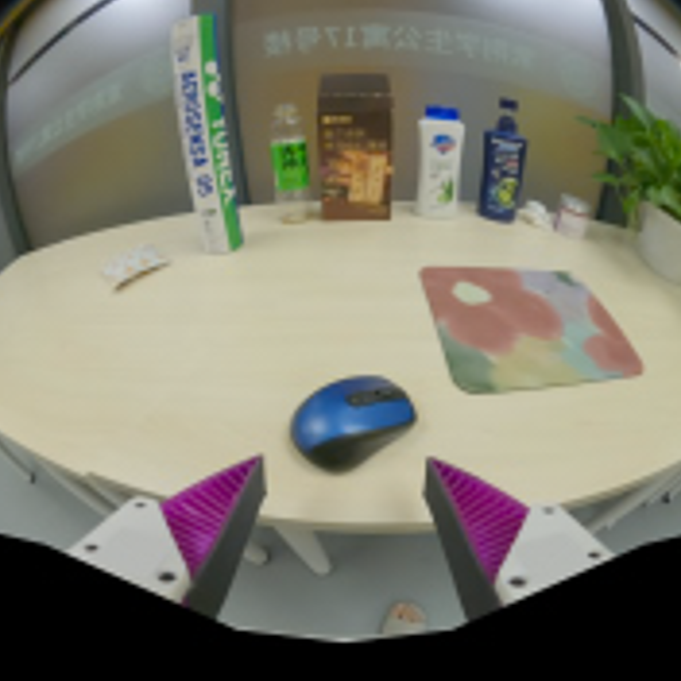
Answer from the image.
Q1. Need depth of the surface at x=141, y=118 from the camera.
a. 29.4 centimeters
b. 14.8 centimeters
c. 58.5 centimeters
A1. c

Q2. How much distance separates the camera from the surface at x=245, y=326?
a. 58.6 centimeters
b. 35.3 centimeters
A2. b

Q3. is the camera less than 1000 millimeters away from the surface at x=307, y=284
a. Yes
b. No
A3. a

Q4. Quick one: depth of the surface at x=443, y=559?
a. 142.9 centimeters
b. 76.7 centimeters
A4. b

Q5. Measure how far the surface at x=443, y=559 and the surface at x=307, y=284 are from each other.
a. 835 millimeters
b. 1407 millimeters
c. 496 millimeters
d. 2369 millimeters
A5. a

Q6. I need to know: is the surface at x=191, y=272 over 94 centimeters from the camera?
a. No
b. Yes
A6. a

